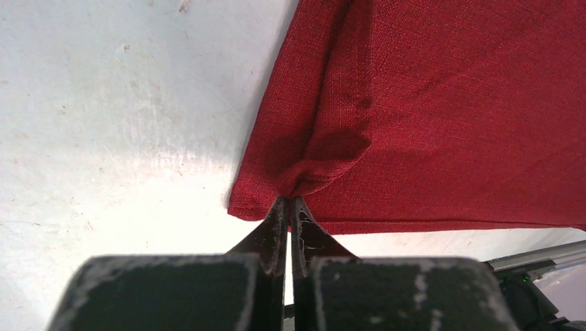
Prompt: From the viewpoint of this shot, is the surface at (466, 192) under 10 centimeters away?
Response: No.

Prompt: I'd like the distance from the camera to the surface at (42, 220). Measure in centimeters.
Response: About 13.2 centimeters.

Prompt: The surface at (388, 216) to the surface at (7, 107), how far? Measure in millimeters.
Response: About 203 millimeters.

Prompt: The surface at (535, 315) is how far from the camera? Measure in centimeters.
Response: About 41.9 centimeters.

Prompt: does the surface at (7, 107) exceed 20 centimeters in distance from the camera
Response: No.

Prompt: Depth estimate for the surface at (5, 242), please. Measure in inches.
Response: About 5.3 inches.

